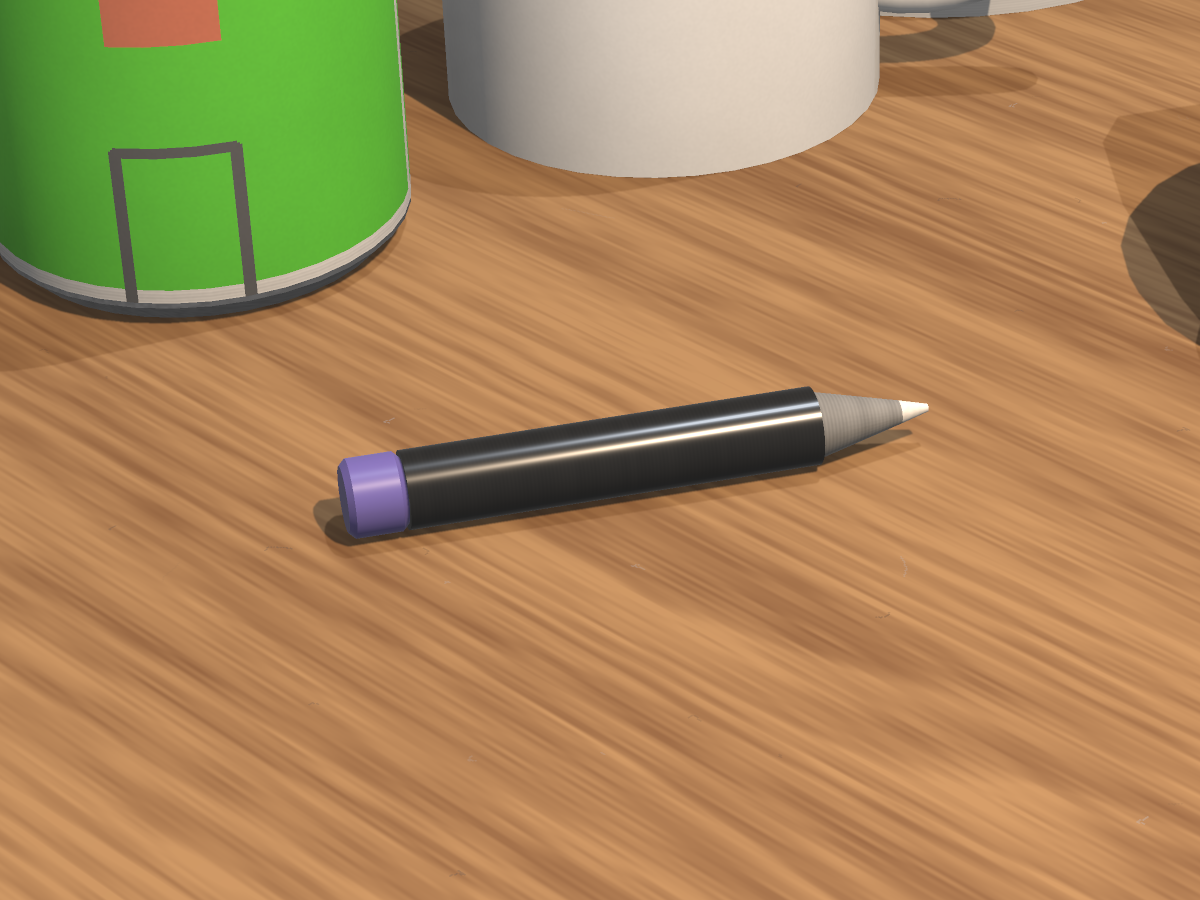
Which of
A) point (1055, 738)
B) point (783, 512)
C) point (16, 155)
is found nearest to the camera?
point (1055, 738)

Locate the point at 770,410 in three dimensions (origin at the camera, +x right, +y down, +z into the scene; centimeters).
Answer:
(2.6, -0.6, 54.2)

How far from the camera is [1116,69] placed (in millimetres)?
666

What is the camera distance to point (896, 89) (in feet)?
2.173

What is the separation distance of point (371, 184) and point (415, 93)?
0.235ft

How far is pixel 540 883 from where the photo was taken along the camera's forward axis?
46.4cm

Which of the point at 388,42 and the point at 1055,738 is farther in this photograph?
the point at 388,42

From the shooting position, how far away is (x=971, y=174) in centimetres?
63.2

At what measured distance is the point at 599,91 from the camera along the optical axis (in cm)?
62.8

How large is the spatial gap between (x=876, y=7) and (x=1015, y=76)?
0.105ft

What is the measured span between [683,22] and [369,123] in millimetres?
62

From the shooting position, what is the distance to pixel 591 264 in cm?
60.9

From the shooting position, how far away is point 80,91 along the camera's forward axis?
574 mm

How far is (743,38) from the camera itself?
0.624 m

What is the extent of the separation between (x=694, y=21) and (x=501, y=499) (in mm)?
123

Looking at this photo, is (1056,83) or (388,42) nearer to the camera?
(388,42)

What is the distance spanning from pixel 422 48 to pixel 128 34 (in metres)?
0.127

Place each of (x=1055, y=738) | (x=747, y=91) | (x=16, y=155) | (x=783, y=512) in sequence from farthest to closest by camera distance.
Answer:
(x=747, y=91) → (x=16, y=155) → (x=783, y=512) → (x=1055, y=738)

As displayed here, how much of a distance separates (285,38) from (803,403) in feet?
0.348

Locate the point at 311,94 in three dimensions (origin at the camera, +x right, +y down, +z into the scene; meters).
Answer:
(-0.047, -0.058, 0.582)

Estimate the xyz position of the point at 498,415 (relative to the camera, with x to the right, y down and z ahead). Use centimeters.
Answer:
(-1.6, -0.6, 56.7)

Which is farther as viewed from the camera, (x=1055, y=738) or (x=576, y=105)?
(x=576, y=105)

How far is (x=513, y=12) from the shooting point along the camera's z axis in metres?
0.629
